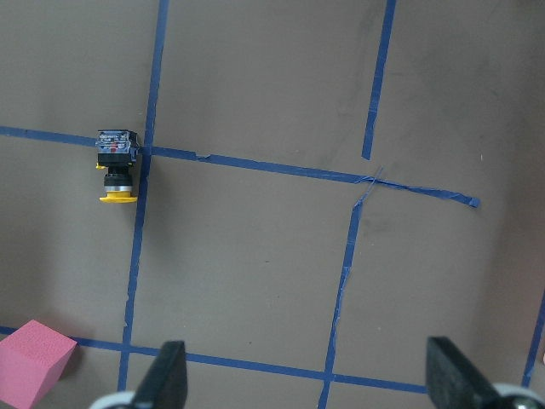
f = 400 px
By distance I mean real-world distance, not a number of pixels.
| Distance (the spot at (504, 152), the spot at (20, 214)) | 21.8 inches. |
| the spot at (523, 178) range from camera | 17.4 inches. |
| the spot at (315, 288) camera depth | 18.1 inches. |
